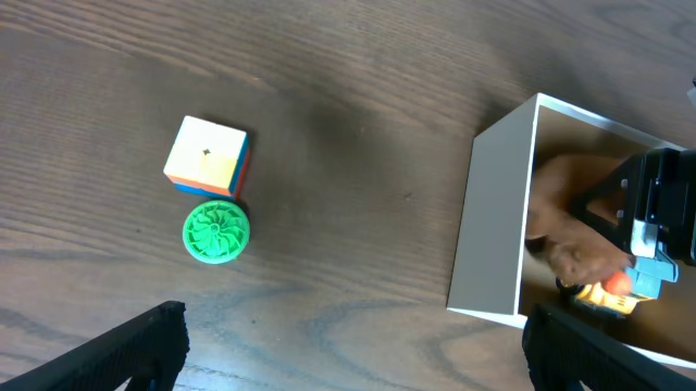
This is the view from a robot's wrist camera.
<question>With x growing to the right, is centre_x minus the green disc's x less than zero?</question>
<answer>No</answer>
<question>In photo terms, if a rope tied to the green disc is pulled leftwards, does the green disc move toward the centre or away from the centre?</question>
<answer>Away from the centre</answer>
<question>Is nudging the small colour cube at pixel (207, 164) to the right in the camera frame the way to close the gap between it and the gripper?</question>
<answer>Yes</answer>
